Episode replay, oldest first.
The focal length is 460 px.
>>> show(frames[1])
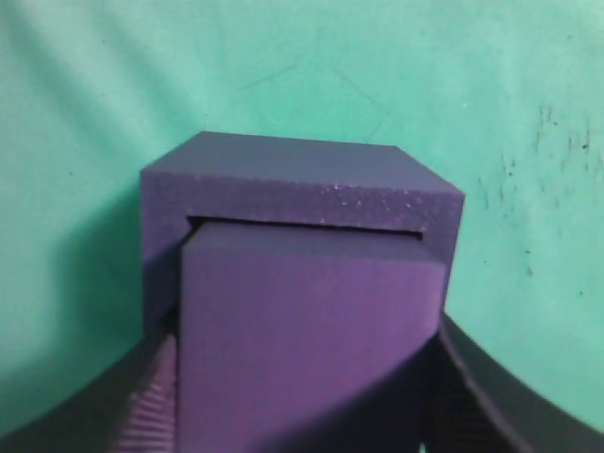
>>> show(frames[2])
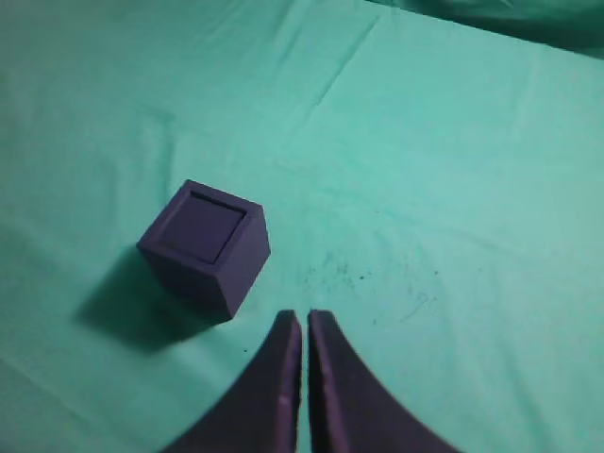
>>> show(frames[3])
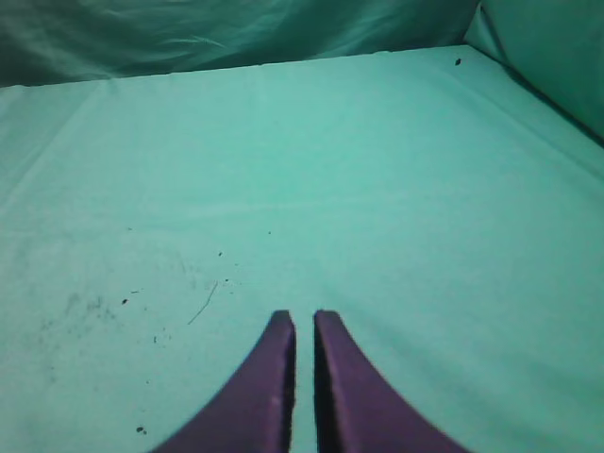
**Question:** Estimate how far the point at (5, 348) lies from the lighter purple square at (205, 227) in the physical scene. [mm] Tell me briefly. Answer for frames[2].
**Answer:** 217 millimeters

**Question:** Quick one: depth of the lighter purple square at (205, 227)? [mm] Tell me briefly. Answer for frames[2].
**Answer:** It's roughly 399 millimeters from the lens.

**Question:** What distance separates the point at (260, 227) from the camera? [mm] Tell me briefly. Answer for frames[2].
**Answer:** It's roughly 422 millimeters from the lens.

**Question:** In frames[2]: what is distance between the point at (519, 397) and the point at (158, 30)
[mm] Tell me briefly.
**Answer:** It comes to 685 millimeters.

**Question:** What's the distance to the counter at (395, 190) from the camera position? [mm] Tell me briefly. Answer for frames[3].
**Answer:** Its depth is about 388 millimeters.

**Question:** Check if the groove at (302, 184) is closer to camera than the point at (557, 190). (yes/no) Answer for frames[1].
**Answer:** yes

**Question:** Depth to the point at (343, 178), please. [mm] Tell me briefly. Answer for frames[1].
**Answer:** Its depth is about 121 millimeters.

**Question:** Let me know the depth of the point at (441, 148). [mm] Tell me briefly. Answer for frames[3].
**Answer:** Close to 437 millimeters.

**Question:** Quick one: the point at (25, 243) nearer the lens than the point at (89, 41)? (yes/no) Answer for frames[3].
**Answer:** yes

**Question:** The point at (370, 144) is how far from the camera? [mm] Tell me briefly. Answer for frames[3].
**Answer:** 454 millimeters.

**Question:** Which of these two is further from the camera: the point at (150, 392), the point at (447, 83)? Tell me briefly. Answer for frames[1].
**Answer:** The point at (447, 83).

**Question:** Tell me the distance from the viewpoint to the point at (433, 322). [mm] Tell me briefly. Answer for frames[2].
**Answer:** About 424 millimeters.

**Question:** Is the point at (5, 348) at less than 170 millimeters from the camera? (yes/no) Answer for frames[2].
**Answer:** no

